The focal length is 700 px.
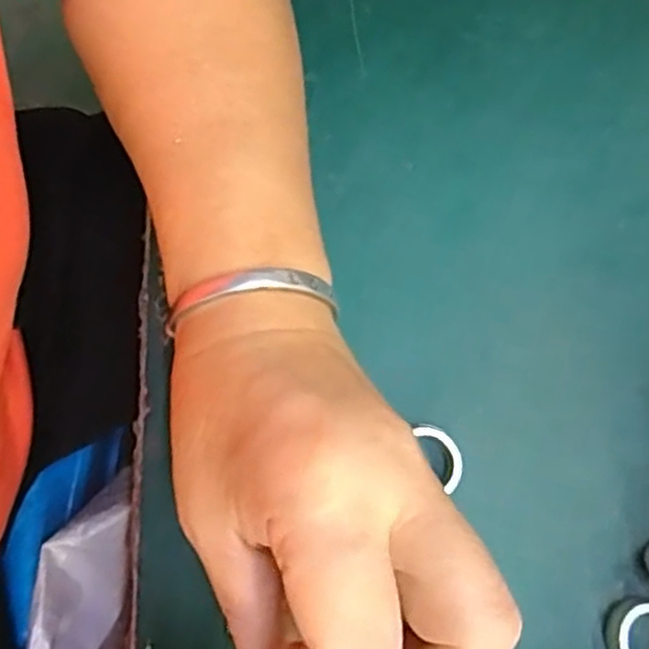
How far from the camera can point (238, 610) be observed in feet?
0.66

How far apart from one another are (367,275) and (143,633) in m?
0.15

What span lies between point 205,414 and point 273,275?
0.05 meters

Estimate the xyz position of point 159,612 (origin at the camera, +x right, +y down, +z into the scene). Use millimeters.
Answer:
(-58, 96, 255)

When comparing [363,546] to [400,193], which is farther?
[400,193]

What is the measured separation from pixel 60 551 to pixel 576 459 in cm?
34.0

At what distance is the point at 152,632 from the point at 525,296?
18.5cm

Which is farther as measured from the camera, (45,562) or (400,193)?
(45,562)

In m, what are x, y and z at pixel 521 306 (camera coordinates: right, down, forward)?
(0.078, -0.010, 0.285)

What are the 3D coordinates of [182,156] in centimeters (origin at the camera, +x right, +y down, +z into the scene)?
(-4.6, -5.6, 21.9)

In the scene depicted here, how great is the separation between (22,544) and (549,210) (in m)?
0.41

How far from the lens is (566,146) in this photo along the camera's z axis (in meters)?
0.30

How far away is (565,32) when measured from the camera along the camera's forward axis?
310 mm

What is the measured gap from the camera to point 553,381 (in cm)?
28.2

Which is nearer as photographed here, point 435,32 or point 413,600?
point 413,600

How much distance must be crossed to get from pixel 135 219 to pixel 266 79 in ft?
0.60

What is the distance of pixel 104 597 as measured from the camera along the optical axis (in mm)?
509

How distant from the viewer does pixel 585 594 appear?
27.1 centimetres

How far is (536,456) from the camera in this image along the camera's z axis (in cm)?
27.7

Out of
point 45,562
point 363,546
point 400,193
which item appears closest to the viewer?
point 363,546

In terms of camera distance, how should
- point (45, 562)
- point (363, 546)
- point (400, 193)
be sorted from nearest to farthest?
point (363, 546) < point (400, 193) < point (45, 562)

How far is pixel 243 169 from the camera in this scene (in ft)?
0.72

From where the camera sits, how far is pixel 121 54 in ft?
0.72
